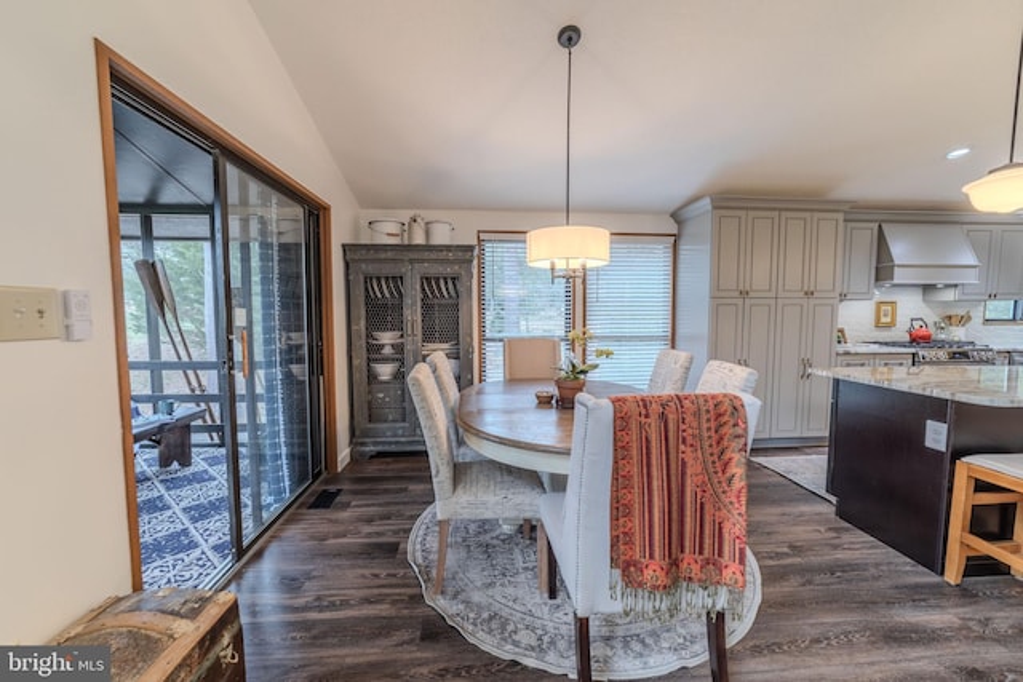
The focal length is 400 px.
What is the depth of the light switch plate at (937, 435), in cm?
196.5
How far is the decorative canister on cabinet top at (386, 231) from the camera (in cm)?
347.5
